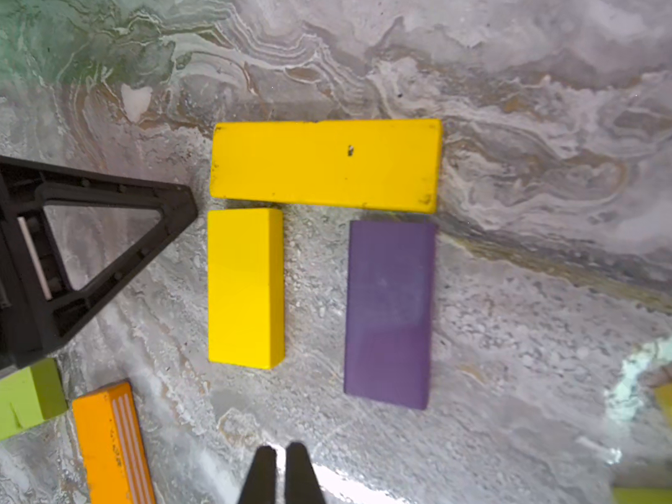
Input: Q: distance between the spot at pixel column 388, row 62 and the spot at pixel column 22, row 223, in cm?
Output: About 14.3 centimeters.
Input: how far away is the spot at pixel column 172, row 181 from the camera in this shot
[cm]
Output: About 19.4 centimeters.
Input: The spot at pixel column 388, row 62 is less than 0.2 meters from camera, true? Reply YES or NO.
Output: YES.
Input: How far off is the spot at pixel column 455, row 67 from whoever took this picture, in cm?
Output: About 15.7 centimeters.
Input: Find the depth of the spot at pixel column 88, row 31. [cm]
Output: About 20.6 centimeters.
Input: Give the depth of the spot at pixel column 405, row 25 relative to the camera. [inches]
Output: About 6.3 inches.
